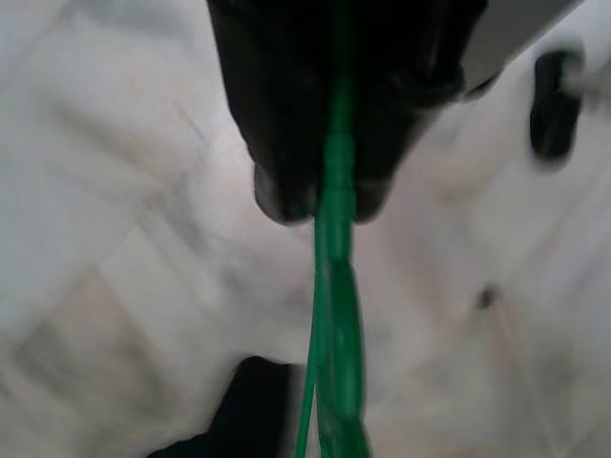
<question>From where this photo was taken, how far away is the spot at pixel x=37, y=429? Use inches. Tell me briefly.</question>
<answer>Maybe 32.8 inches.</answer>
<question>From the spot at pixel x=37, y=429, how far is the spot at pixel x=471, y=42? Use inches. Answer in a sentence.</question>
<answer>It comes to 42.7 inches.</answer>
<question>how far apart the spot at pixel x=148, y=356 and the spot at pixel x=327, y=165
Use inches. Tell me briefly.</question>
<answer>30.0 inches</answer>
<question>Length of the straight line joining the spot at pixel x=176, y=358 and the spot at pixel x=278, y=262? Use inches. Tell me briefly.</question>
<answer>approx 10.8 inches</answer>
